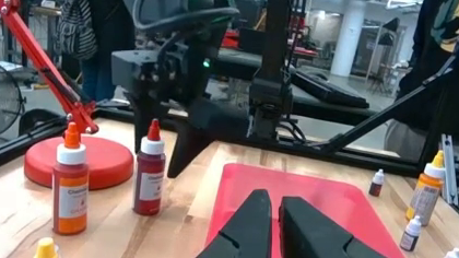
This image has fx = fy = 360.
1. With a horizontal ruler's zero at the left edge of the photo, which has the larger reading, the orange bottle located at column 70, row 175 or the red-tipped food coloring bottle located at column 150, row 156? Format: JSON
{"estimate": "the red-tipped food coloring bottle"}
2. After a left-right flip of the image, is the red-tipped food coloring bottle located at column 150, row 156 to the left or right of the orange bottle located at column 70, row 175? Format: JSON
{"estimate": "left"}
